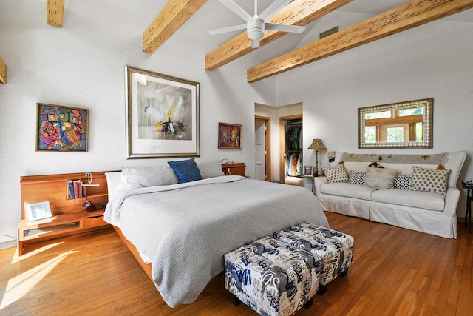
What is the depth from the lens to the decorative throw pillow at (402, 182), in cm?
350.0
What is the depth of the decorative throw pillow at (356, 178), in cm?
395.7
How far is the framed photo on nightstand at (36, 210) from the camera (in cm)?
252.1
